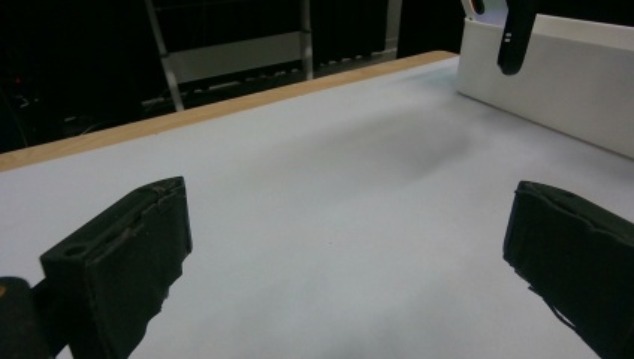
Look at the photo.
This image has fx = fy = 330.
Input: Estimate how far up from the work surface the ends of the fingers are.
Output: Around 105 millimeters
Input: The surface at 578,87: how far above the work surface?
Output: Around 53 millimeters
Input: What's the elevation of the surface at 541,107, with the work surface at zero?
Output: Around 22 millimeters
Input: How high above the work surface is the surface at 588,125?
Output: Around 20 millimeters
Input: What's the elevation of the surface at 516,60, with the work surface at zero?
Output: Around 114 millimeters
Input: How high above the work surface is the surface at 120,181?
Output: Around 0 millimeters
